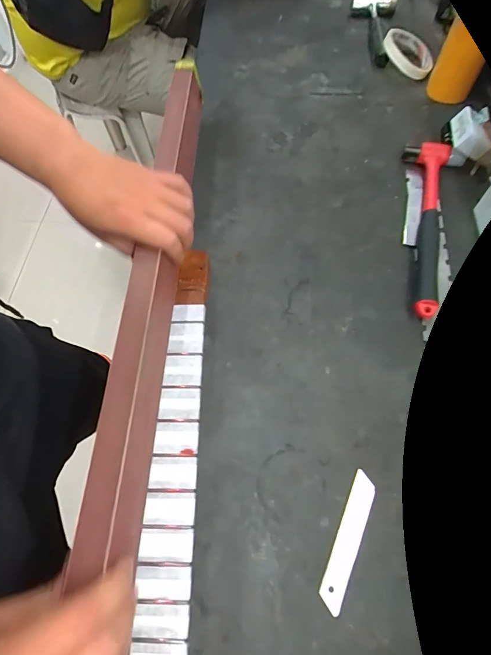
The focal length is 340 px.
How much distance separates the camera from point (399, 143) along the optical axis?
47.4cm

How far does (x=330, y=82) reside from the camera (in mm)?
535

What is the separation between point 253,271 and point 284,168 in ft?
0.56

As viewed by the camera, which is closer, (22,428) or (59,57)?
(22,428)

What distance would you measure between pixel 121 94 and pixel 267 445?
1.12 metres

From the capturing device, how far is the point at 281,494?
30.1 centimetres

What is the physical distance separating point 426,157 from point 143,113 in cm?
100.7

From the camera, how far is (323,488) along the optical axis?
30.3 cm

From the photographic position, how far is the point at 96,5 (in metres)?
0.84

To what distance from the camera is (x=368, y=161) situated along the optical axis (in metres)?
0.47

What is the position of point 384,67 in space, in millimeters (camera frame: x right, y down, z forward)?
(219, -412, 543)

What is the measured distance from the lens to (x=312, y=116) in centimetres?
50.5

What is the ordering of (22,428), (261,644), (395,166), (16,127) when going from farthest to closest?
(395,166)
(22,428)
(16,127)
(261,644)

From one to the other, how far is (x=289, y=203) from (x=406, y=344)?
0.738 ft

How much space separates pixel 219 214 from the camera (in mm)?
436

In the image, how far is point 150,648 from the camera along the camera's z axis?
0.24 m

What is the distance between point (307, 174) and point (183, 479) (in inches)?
15.78

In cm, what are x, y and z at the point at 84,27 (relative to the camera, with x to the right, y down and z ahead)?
(-41.1, -76.4, 87.2)

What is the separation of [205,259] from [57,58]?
1.02m

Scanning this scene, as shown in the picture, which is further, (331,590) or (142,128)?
(142,128)

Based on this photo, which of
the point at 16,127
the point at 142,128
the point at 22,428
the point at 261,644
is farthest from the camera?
the point at 142,128

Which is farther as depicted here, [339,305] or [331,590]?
[339,305]

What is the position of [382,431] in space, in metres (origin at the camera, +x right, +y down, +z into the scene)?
(0.129, 0.098, 0.321)
